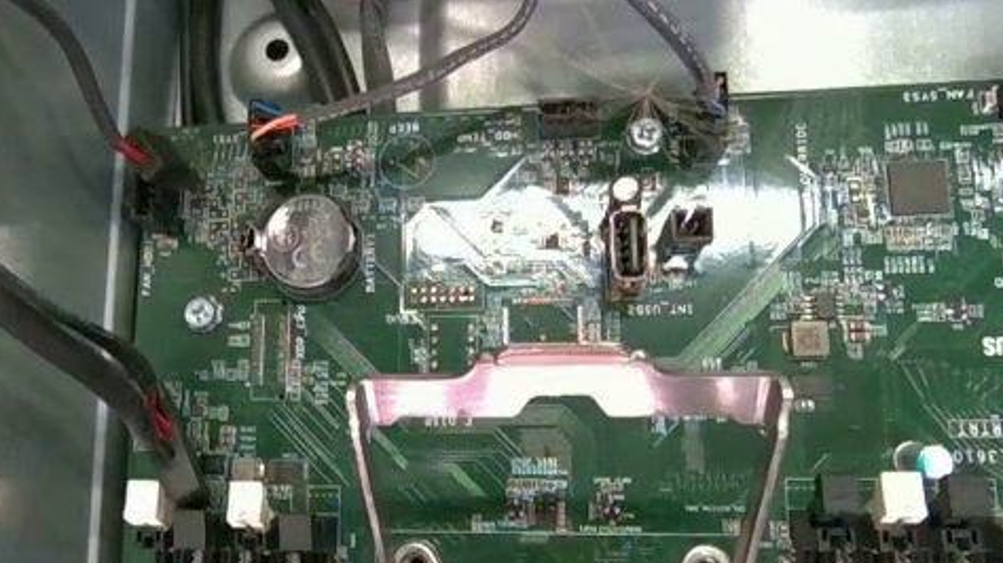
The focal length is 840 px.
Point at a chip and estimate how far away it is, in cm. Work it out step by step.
Location: (919, 185)
Edge pixels: (889, 190), (949, 186)
Apparent size = √((949 - 889)² + (190 - 186)²) = 60 px
Real size ≈ 1.1 cm
Depth = focal length × real size / apparent size = 840 × 1.1 / 60 = 15.4 cm
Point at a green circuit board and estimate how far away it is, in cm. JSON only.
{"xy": [858, 274], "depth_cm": 16.3}
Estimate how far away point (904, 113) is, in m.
0.167
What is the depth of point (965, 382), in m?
0.158
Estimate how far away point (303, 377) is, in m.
0.175
